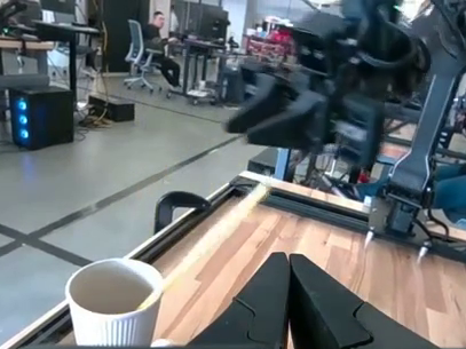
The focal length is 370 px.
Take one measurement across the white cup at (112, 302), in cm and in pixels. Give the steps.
Physical size ≈ 7.5 cm
Edges: (68, 302), (159, 302)
Size in the image = 159 - 68 = 91 px
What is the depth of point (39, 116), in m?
3.190
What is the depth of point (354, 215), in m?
0.844
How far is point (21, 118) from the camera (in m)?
3.136
